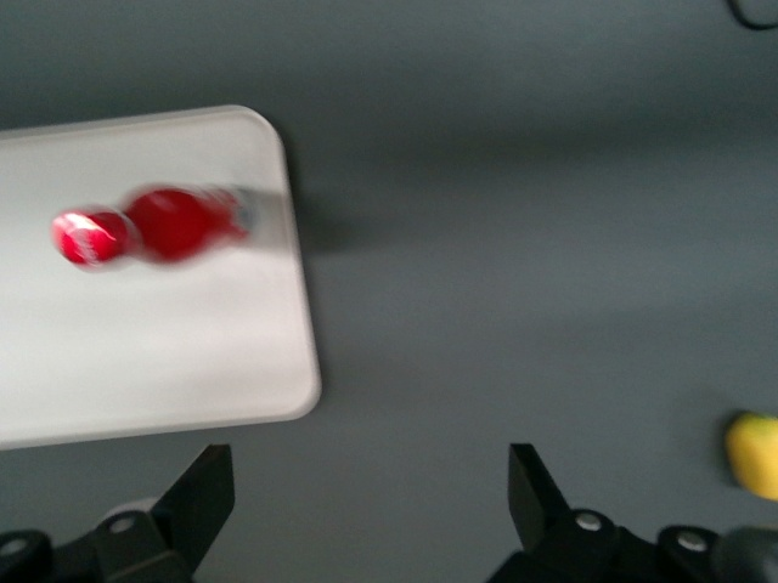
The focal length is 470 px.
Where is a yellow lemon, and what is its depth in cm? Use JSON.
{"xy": [754, 452], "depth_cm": 40.5}
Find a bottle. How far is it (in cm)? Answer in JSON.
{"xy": [157, 225], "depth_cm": 26.2}
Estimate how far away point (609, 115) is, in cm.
37.7
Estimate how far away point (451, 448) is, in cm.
43.4
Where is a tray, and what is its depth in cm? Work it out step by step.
Location: (145, 351)
Endpoints: (130, 118), (162, 432)
Apparent span = √((162 − 130)² + (432 − 118)²) = 316 px
Actual span ≈ 27.4 cm
Depth = focal length × actual span / apparent span = 470 × 27.4 / 316 = 40.8 cm
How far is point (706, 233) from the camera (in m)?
0.397
